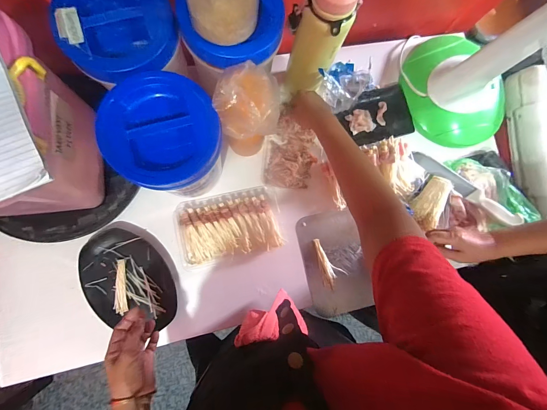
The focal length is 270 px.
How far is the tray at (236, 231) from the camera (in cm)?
57.9
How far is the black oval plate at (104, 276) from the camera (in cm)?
54.3
